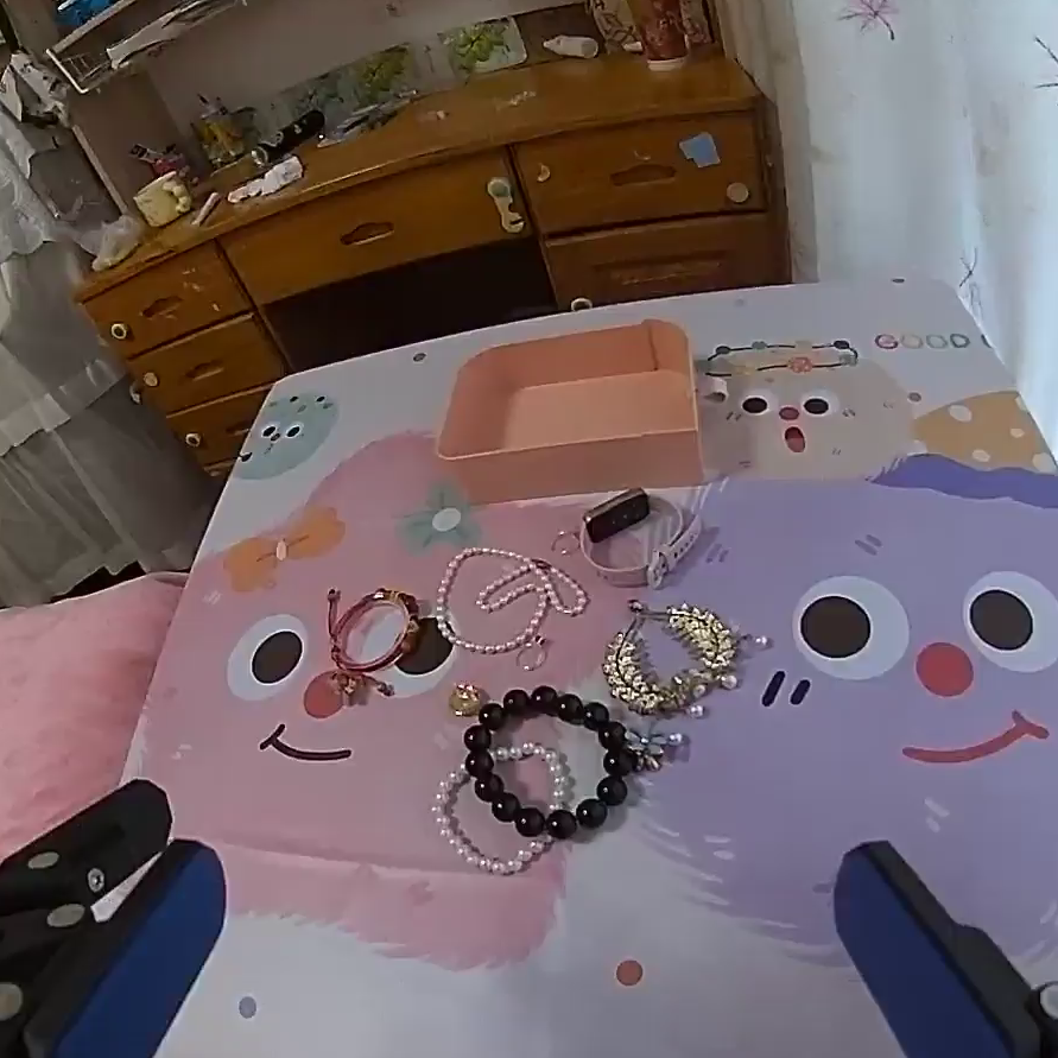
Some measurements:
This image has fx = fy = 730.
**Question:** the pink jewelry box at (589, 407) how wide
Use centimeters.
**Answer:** 18.4 centimeters

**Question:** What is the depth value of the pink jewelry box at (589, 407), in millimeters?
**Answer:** 528 millimeters

